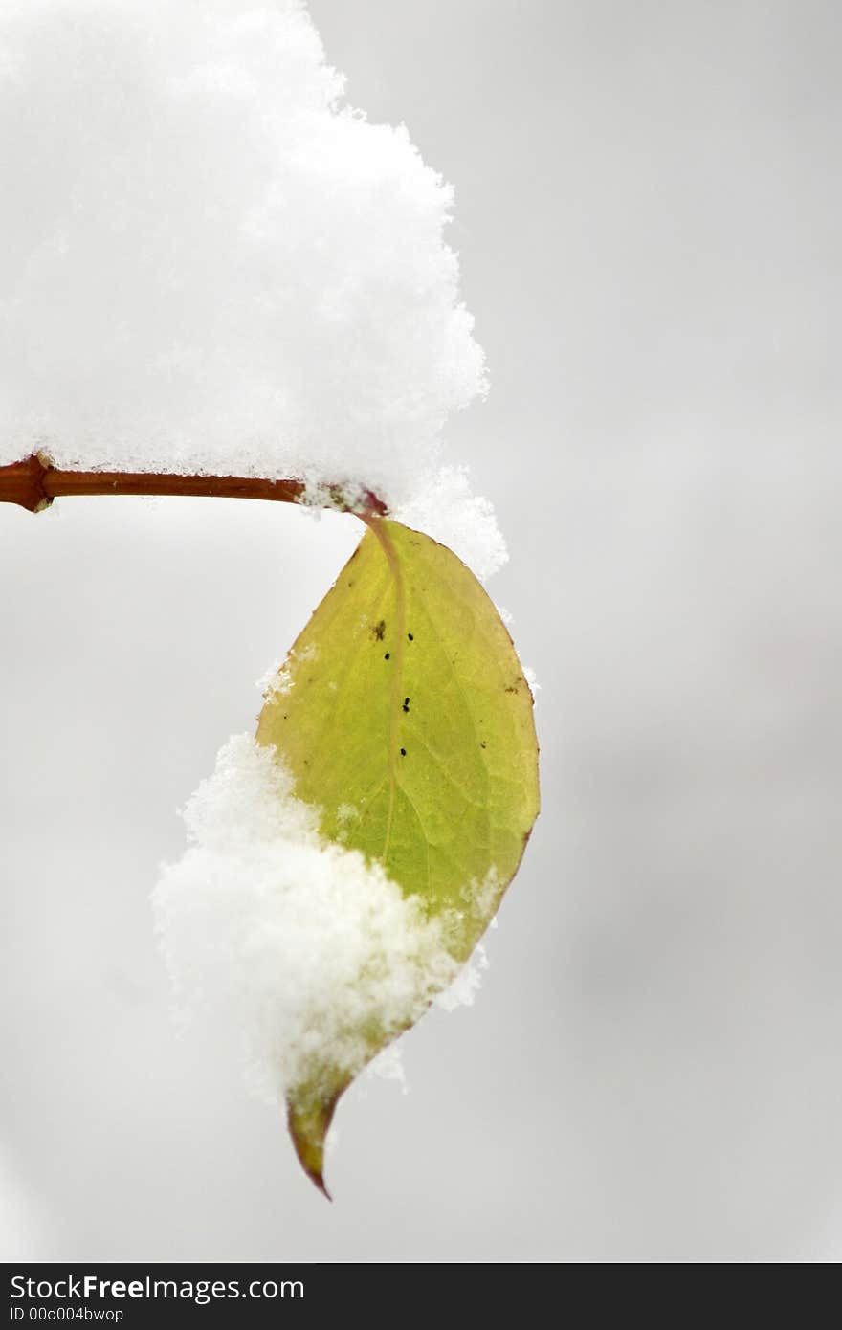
The camera's distance to the point at <296, 749> comes out to 104 millimetres.
Taking depth into account, the yellow-green leaf surface at <406, 747> and the point at <355, 1061> are 23 millimetres apart.
The z-distance from the camera to the point at <275, 390> is 105 millimetres.
The actual distance between the point at <296, 749> and the point at <401, 218> is close to 41 millimetres.
Seen from the camera, the yellow-green leaf surface lies at a depth of 103 millimetres.
The z-distance from the camera to the point at <355, 1061> is 96 millimetres.
The z-distance from the camera to the point at <401, 218> is 102 millimetres.
